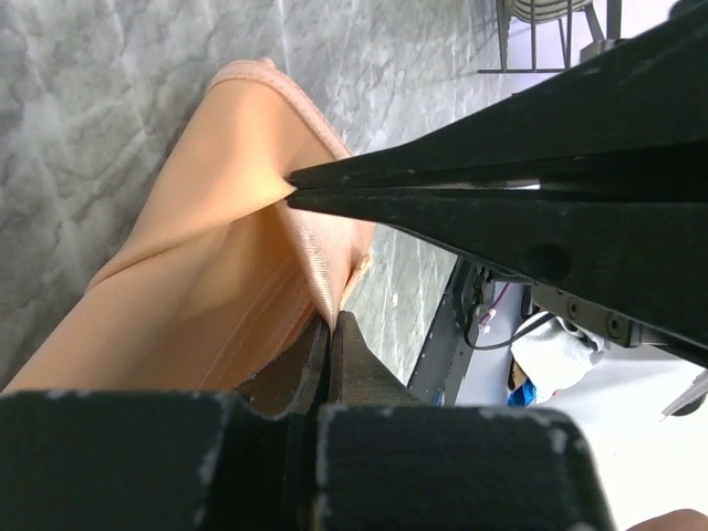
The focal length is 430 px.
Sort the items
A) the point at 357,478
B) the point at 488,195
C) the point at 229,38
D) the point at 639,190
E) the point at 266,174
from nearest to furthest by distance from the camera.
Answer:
the point at 357,478, the point at 639,190, the point at 488,195, the point at 266,174, the point at 229,38

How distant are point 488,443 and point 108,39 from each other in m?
0.133

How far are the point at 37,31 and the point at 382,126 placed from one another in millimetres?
182

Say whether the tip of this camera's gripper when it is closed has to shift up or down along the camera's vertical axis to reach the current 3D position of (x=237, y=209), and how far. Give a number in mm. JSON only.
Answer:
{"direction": "up", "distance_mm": 32}

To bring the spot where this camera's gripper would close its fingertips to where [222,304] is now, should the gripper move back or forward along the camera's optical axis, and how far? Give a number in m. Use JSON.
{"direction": "back", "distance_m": 0.027}

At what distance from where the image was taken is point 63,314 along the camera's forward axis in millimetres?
109

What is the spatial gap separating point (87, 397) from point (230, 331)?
9.2 centimetres

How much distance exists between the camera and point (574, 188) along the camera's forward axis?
3.09 inches

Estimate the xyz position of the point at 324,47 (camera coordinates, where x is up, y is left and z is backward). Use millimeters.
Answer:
(101, 13, -197)

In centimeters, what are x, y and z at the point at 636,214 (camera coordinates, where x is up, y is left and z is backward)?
(0.8, -4.4, -6.6)

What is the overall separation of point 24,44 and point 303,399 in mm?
101

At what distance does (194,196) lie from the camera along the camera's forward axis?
0.348 feet

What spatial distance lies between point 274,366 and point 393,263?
197mm

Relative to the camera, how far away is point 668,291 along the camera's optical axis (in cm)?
6.3

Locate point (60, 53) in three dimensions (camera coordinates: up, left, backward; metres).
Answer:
(0.052, 0.071, -0.103)

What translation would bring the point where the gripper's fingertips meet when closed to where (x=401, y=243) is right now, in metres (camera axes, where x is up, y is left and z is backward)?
(0.034, -0.039, -0.143)

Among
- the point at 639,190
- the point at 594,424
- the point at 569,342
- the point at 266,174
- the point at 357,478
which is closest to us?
the point at 357,478

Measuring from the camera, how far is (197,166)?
11.0cm

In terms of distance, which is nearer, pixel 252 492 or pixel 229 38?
pixel 252 492

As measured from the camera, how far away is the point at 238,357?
12.4 cm

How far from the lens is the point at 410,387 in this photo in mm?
331

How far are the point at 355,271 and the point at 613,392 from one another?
44.04 inches

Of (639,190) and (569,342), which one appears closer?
(639,190)

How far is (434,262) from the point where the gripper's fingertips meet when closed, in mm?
219

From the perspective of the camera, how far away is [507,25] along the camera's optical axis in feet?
1.377

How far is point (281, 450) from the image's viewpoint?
0.048 m

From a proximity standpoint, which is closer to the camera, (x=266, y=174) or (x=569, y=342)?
(x=266, y=174)
